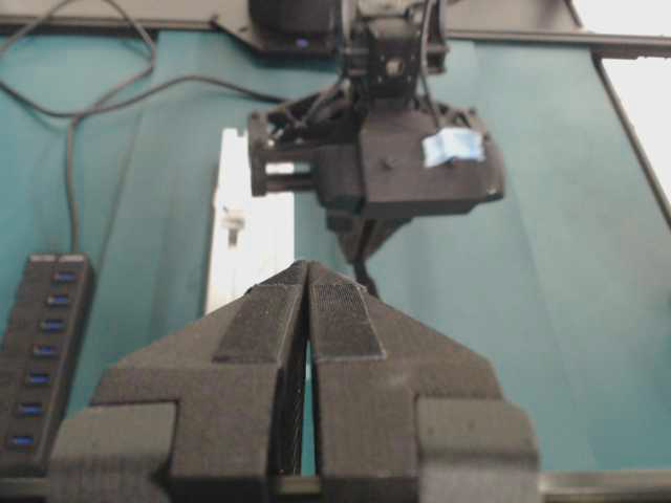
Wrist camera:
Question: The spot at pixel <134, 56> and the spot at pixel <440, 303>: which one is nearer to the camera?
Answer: the spot at pixel <440, 303>

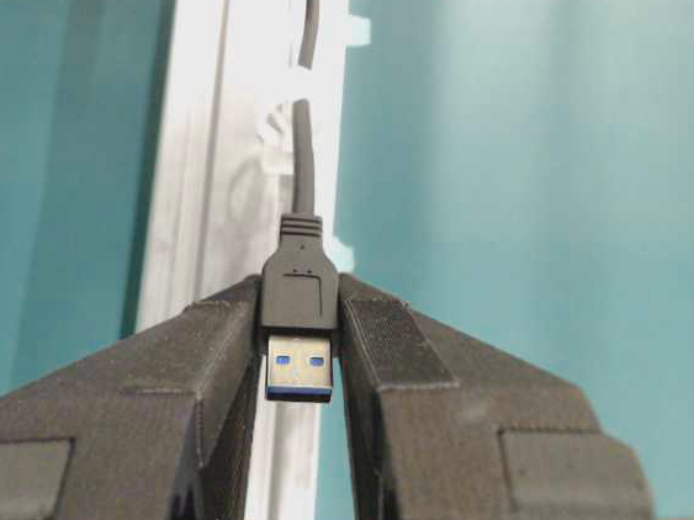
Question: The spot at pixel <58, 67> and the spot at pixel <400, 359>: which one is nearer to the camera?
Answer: the spot at pixel <400, 359>

